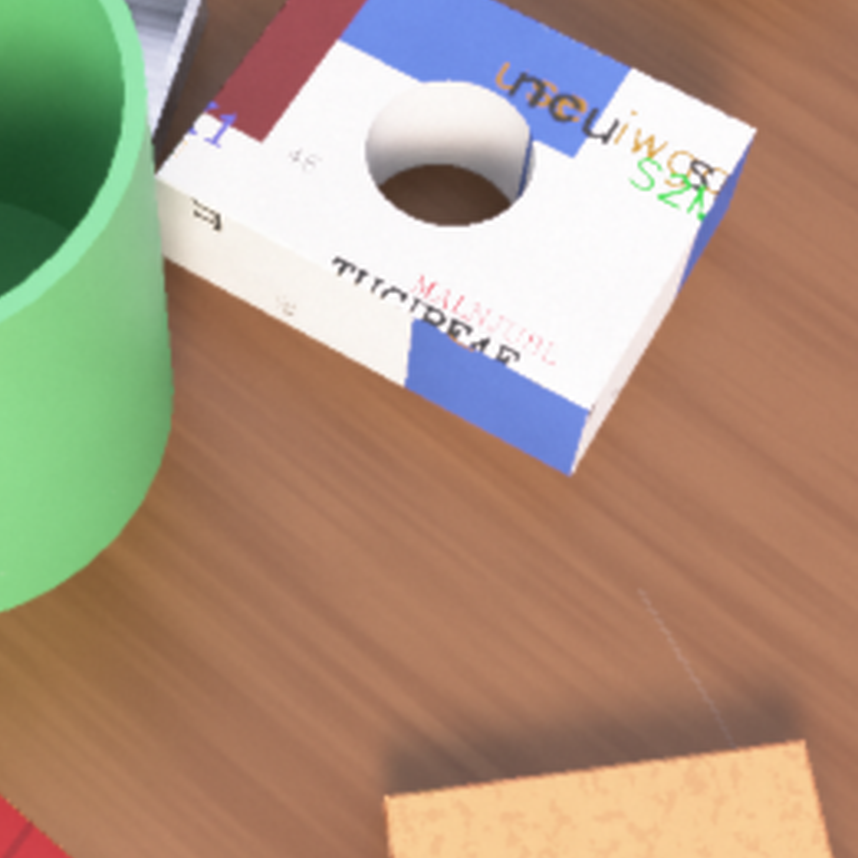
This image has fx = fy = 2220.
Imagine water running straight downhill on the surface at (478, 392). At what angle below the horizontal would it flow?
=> roughly 90 deg
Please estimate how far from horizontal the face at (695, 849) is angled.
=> roughly 0 deg
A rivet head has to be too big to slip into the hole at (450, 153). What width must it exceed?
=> roughly 1.2in
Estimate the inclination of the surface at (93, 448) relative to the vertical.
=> roughly 0 deg
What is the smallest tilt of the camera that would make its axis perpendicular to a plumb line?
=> roughly 65 deg
